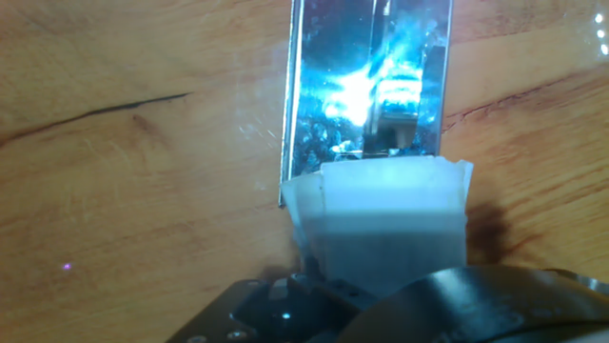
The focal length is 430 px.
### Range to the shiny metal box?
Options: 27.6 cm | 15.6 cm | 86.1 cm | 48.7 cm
27.6 cm

